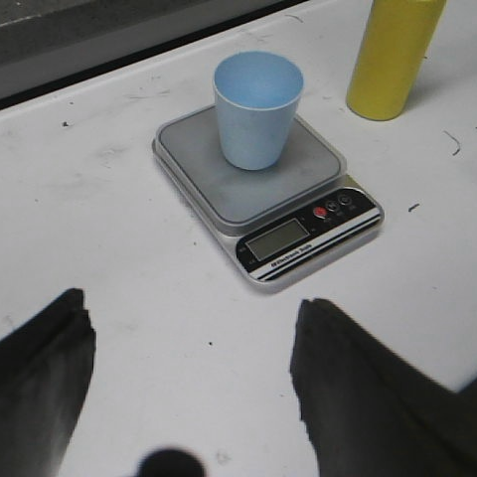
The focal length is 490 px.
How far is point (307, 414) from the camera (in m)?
0.110
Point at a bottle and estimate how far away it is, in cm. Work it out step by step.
Pixel: (401, 25)
Endpoints: (361, 41), (420, 64)
Size in pixels = √((420 − 361)² + (64 − 41)²) = 63 px
Actual size ≈ 6.2 cm
Depth = focal length × actual size ÷ size in pixels = 490 × 6.2 ÷ 63 = 48.2 cm
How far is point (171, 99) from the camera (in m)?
0.573
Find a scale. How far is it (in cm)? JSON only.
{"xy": [284, 219], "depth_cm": 43.6}
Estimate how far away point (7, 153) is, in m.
0.520
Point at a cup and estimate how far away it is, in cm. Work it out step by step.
Pixel: (257, 84)
Endpoints: (258, 51), (258, 169)
Size in pixels = 169 − 51 = 118 px
Actual size ≈ 10.2 cm
Depth = focal length × actual size ÷ size in pixels = 490 × 10.2 ÷ 118 = 42.4 cm
